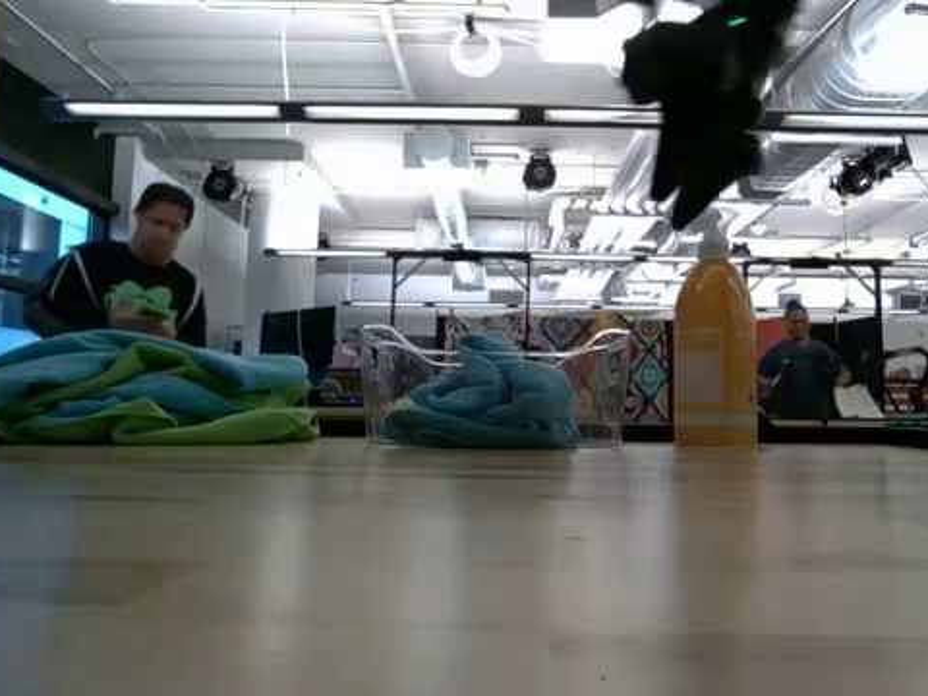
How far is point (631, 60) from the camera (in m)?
0.473
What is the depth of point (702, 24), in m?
0.377
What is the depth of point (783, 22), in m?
0.430
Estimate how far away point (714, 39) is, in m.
0.372
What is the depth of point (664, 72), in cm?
47.1
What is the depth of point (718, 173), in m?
0.485
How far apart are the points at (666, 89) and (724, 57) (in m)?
0.052
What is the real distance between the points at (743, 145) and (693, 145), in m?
0.124
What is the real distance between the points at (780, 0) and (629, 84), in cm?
11.4
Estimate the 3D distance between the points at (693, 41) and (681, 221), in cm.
14.1
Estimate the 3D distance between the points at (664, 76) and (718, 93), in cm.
9.1
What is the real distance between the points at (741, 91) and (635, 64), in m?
0.081
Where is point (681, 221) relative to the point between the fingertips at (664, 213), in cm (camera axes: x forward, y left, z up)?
1.9, -1.8, -0.2
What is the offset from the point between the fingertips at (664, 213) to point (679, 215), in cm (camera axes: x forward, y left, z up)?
2.1, -1.7, 0.3
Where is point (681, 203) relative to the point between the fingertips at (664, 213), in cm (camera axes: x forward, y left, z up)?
2.2, -1.9, 1.2
